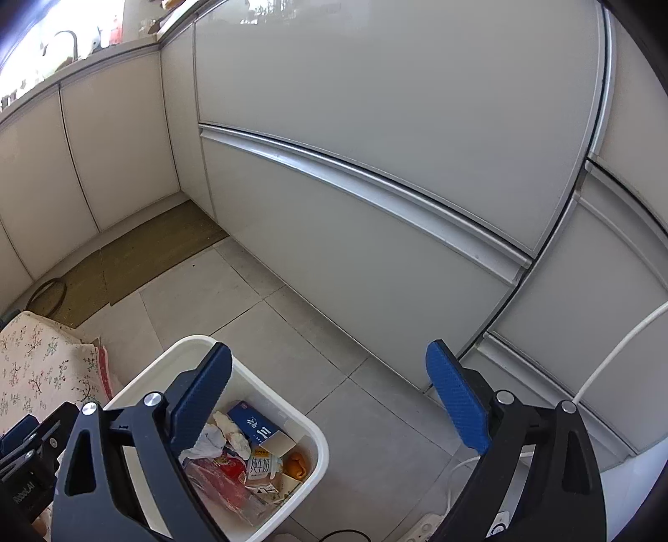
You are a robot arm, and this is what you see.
viewer distance to the blue carton: 13 inches
camera-to-point at column 351, row 421 distance: 18 inches
the point at column 247, row 227 z distance from camera: 23 inches
